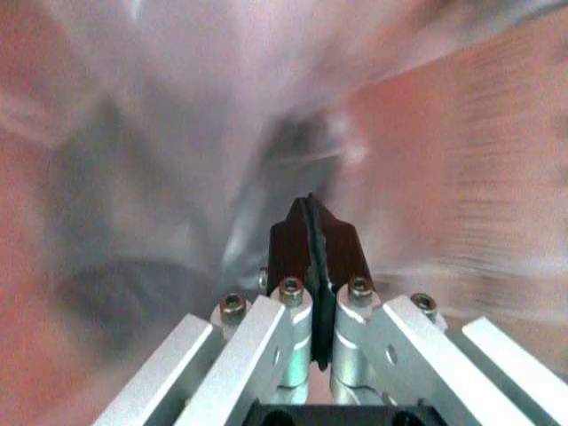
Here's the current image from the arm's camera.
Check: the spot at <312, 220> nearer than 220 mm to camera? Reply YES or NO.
YES.
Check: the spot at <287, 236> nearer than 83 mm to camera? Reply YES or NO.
NO.
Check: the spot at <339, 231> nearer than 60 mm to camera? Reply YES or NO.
NO.
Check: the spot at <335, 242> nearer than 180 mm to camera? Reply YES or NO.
YES.
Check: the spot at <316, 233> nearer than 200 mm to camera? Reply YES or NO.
YES.
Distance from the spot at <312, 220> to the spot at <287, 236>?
They're about 13 mm apart.
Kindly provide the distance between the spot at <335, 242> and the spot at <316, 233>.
Around 9 mm.
